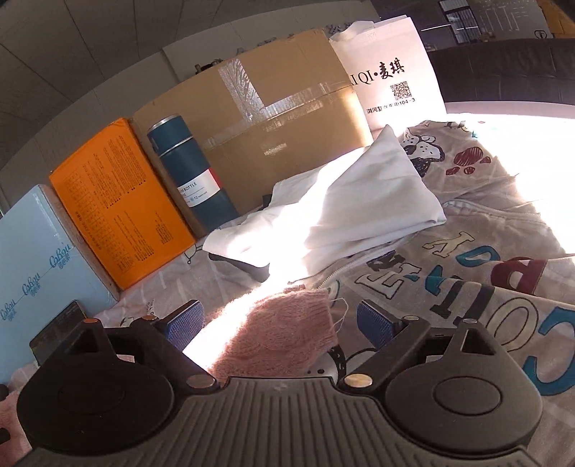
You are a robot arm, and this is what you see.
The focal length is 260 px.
camera depth of the point at (x=169, y=50)	3060 mm.
closest between the point at (x=448, y=108) and the point at (x=215, y=309)	The point at (x=215, y=309).
straight-line distance the point at (x=98, y=207) to the point at (x=169, y=50)	4043 mm.
the point at (x=473, y=406) camera depth	39 mm.
lens-to-point at (x=423, y=267) distance	181 mm.
the point at (x=314, y=82) distance from viewpoint	448 mm.
camera range to the point at (x=98, y=207)	426 mm.
straight-line distance the point at (x=215, y=309) to the point at (x=448, y=108)	718 mm.
